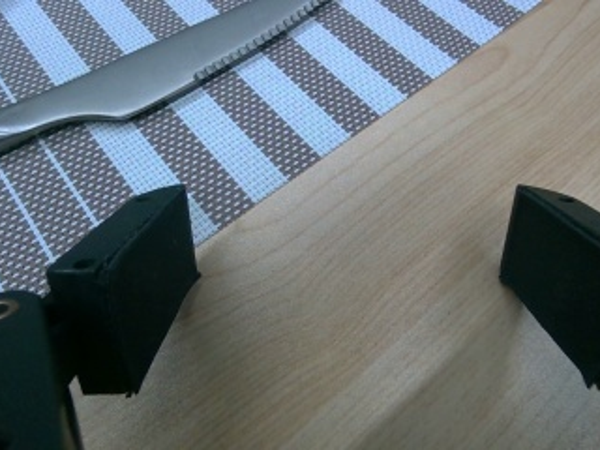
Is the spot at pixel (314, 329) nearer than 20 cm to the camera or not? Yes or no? yes
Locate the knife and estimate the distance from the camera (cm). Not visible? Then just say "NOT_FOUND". (117, 85), 12 cm
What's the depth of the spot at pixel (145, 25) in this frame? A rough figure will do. Somewhere near 14 cm.
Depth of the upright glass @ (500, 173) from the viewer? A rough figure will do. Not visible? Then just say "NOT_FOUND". NOT_FOUND
